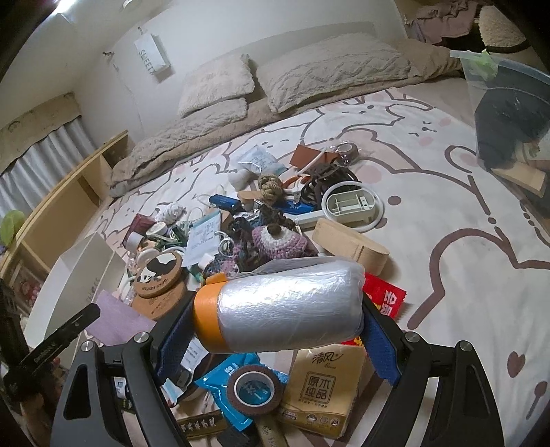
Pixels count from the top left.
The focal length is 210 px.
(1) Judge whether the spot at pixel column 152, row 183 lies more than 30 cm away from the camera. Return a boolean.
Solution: True
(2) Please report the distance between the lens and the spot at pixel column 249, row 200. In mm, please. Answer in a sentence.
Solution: The range from the camera to the spot at pixel column 249, row 200 is 344 mm.
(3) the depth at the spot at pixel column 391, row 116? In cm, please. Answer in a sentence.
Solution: The camera sees the spot at pixel column 391, row 116 at a depth of 43.7 cm.
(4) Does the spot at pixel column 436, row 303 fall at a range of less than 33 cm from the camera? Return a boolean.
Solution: True
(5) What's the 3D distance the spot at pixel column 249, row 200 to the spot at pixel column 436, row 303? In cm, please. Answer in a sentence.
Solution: The distance separating the spot at pixel column 249, row 200 and the spot at pixel column 436, row 303 is roughly 29.9 cm.
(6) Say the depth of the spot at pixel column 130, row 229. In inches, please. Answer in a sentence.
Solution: The spot at pixel column 130, row 229 is at a depth of 15.8 in.
